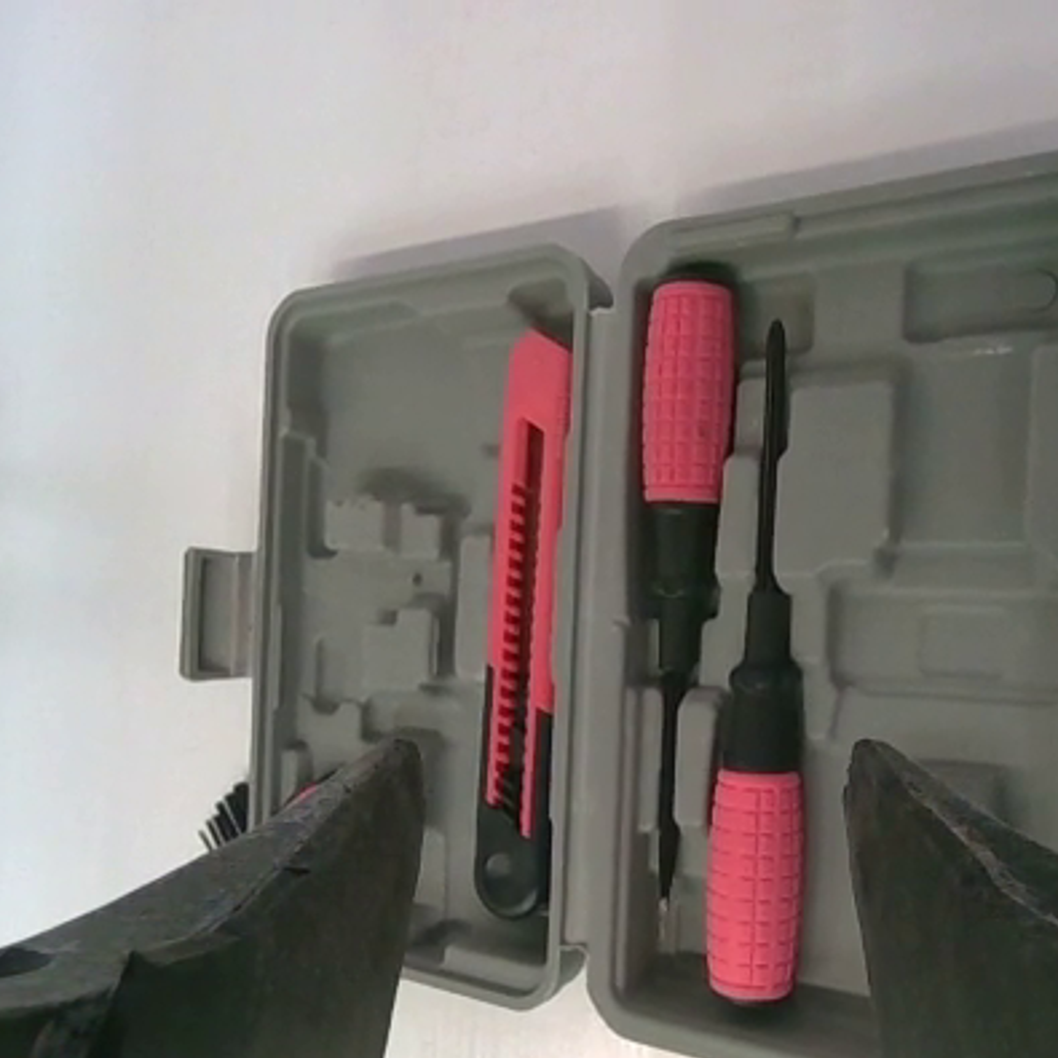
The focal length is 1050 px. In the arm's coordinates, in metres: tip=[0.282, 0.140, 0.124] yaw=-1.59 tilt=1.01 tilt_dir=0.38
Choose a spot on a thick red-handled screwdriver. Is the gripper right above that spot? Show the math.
Thick red-handled screwdriver: pixel (687, 346)
Going straight down, the gripper lands at: (877, 717)
Gap right in the image ≈ -0.042 m
Gap up in the image ≈ 0.087 m
Image right, in the arm's axes = (cos(yaw), sin(yaw)) = (cos(-1.59), sin(-1.59)) = (-0.019, -1.000)
Image up, in the arm's axes = (-sin(yaw), cos(yaw)) = (1.000, -0.019)
Move = gap right × image right + gap up × image up = -0.042 × (-0.019, -1.000) + 0.087 × (1.000, -0.019) = (0.088, 0.040) m
Goal = tip + move = (0.282, 0.140) + (0.088, 0.040) = (0.370, 0.180) m
Length of the move = √(0.088² + 0.040²) = 0.097 m
Lined up (within 0.02 m)? 0.097 ≥ 0.02, so no
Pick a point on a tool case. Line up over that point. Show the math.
Tool case: pixel (954, 306)
Going straight down, the gripper lands at: (877, 717)
Gap right in the image ≈ 0.018 m
Gap up in the image ≈ 0.091 m
Image right, in the arm's axes = (cos(yaw), sin(yaw)) = (cos(-1.59), sin(-1.59)) = (-0.019, -1.000)
Image up, in the arm's axes = (-sin(yaw), cos(yaw)) = (1.000, -0.019)
Move = gap right × image right + gap up × image up = 0.018 × (-0.019, -1.000) + 0.091 × (1.000, -0.019) = (0.091, -0.020) m
Goal = tip + move = (0.282, 0.140) + (0.091, -0.020) = (0.373, 0.120) m
Length of the move = √(0.091² + (-0.020)²) = 0.093 m
Lined up to begin with (within 0.02 m)? 0.093 ≥ 0.02, so no
